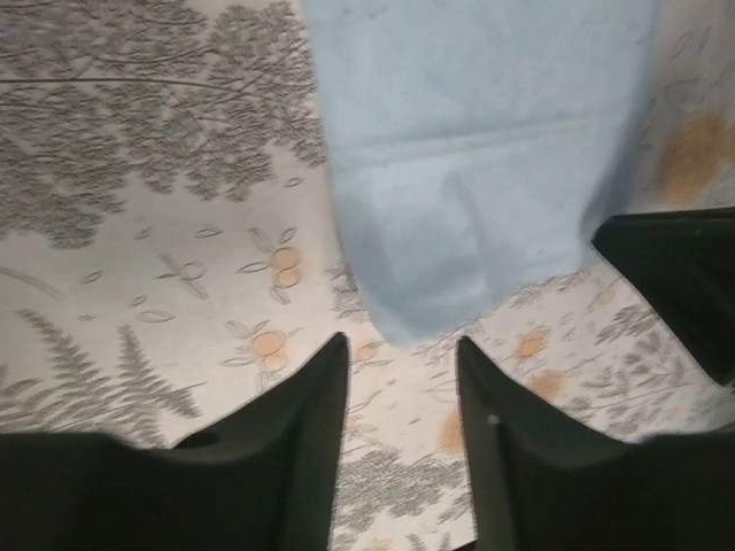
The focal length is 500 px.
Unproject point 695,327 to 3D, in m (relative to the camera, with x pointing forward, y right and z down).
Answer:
(0.186, 0.132, 0.021)

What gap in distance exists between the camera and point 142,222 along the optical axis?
16.1 cm

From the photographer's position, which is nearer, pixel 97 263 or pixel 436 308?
pixel 97 263

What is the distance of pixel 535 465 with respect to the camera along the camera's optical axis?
55 millimetres

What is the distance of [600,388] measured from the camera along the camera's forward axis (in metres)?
0.286

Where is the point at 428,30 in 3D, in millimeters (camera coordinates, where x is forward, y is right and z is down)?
(161, 20, -80)

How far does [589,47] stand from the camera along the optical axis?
181mm

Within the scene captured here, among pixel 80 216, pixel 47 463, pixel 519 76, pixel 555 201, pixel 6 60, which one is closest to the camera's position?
pixel 47 463

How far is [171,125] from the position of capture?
15.1 cm

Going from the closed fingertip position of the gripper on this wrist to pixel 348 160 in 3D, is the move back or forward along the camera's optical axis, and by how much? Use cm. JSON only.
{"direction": "forward", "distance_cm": 2.4}

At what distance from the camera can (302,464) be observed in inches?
3.22

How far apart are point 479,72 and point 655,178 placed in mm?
112

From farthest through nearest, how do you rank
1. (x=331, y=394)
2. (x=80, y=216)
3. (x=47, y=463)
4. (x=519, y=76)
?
(x=519, y=76) > (x=80, y=216) > (x=331, y=394) > (x=47, y=463)

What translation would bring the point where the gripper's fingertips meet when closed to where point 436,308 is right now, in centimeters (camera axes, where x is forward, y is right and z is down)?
(6.7, 2.0, -0.6)

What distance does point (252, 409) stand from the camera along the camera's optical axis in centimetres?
9.2

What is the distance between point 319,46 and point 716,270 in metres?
0.165

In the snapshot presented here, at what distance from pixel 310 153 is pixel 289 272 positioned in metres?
0.045

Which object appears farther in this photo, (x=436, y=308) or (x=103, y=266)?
(x=436, y=308)

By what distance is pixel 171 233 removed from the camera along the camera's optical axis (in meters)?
0.165

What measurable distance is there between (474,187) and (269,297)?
0.090m

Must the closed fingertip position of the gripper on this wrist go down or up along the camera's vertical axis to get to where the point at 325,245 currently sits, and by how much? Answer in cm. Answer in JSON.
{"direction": "up", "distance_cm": 3.1}

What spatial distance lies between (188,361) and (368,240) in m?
0.080

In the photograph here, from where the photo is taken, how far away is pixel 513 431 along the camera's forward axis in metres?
0.076

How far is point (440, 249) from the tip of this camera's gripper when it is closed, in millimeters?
64

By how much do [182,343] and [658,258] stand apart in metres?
0.189

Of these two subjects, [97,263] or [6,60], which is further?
[97,263]

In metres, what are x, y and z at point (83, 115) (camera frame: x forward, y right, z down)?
(0.143, -0.078, -0.044)
